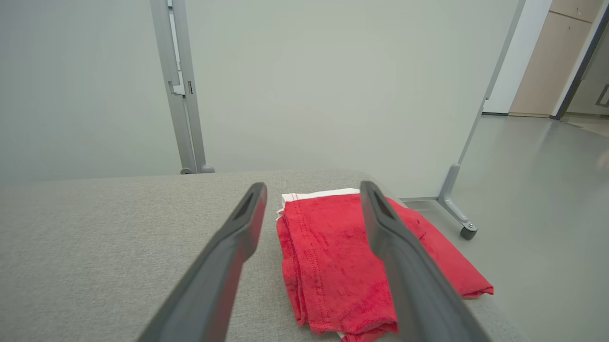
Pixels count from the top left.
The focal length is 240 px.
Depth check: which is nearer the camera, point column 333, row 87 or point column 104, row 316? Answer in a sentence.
When point column 333, row 87 and point column 104, row 316 are compared by distance to the camera, the closer is point column 104, row 316.
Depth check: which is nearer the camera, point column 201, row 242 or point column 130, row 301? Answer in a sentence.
When point column 201, row 242 and point column 130, row 301 are compared by distance to the camera, the closer is point column 130, row 301.
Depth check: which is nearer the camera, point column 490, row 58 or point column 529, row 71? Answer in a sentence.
When point column 490, row 58 and point column 529, row 71 are compared by distance to the camera, the closer is point column 490, row 58.
